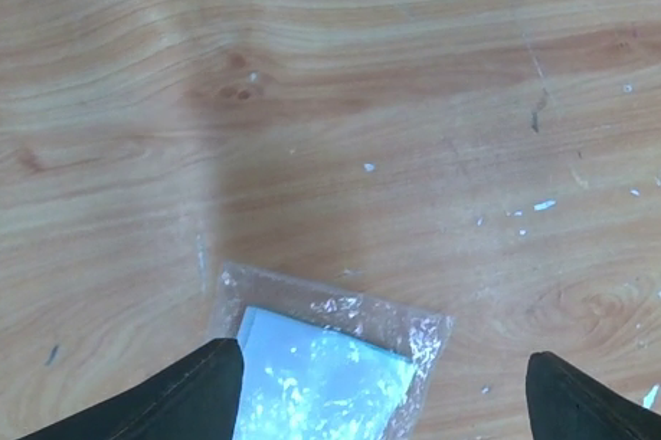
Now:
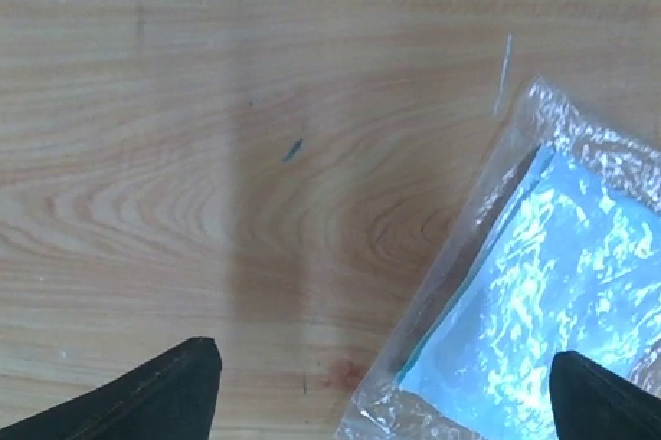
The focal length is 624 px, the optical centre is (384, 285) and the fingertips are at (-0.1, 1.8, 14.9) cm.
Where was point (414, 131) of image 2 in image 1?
[144, 319]
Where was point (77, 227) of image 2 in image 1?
out of view
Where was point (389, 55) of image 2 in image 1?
[106, 270]
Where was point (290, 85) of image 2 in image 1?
[34, 308]
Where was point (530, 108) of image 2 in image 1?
[229, 282]
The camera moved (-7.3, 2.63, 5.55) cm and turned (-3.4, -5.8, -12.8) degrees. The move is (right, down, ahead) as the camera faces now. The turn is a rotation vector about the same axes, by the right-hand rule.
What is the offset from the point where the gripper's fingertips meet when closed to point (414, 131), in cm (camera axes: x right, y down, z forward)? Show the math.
Match in image 1: (144, 319)
Lens distortion: small
Corrected for the turn = (144, 319) rotated by (3.4, 5.8, 12.8) degrees = (216, 236)
Shift in x = 216 − 414 = -198 px
Pixels from centre = 216 − 384 = -168 px
Depth = (focal length × move right − pixels from centre × move ahead) ÷ shift = (624 × (-7.3) − (-168) × 5.55) ÷ (-198) = (-4555.2 − (-932.4)) ÷ (-198) = -3622.8 ÷ (-198) = 18.3 cm
Right of the camera = (x − centre x) × depth ÷ focal length = (414 − 384) × 18.3 ÷ 624 = 0.9 cm
Down from the camera = (y − centre y) × depth ÷ focal length = (131 − 285) × 18.3 ÷ 624 = -4.5 cm
From the fingertips = (right, down, depth) − fingertips = (0.9, -4.5, 18.3) − (-0.1, 1.8, 14.9) = (1.0, -6.3, 3.4) cm
Would the fingertips close on that exact spot? no
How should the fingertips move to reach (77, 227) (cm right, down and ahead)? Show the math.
Match in image 1: out of view, so can't triangulate
Estimated depth ≈ 19.0 cm
Right of the camera = (x − centre x) × depth ÷ focal length = (77 − 384) × 19.0 ÷ 624 = -9.3 cm
Down from the camera = (y − centre y) × depth ÷ focal length = (227 − 285) × 19.0 ÷ 624 = -1.8 cm
From the fingertips = (right, down, depth) − fingertips = (-9.3, -1.8, 19.0) − (-0.1, 1.8, 14.9) = (-9.2, -3.6, 4.1) cm
Would the fingertips close on that exact spot? no
